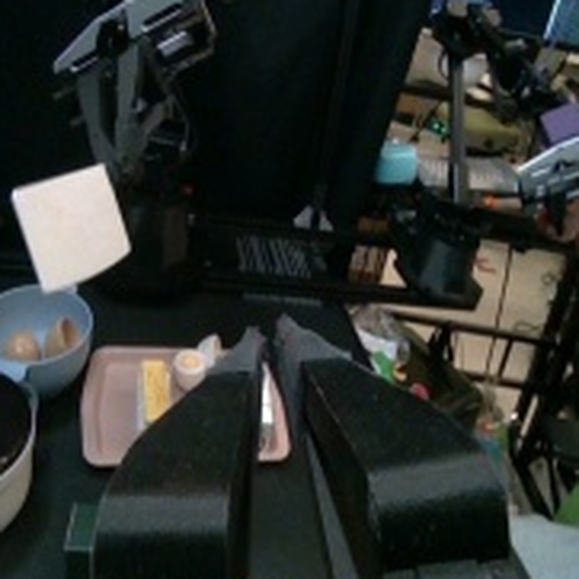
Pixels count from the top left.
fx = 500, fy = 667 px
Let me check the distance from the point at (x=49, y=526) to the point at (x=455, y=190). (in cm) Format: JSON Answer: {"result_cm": 54.2}
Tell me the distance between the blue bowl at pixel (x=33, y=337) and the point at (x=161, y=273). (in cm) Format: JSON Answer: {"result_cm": 15.4}
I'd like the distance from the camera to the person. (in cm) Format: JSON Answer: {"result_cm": null}
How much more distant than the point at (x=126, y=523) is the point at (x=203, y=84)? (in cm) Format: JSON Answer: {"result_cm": 56.5}
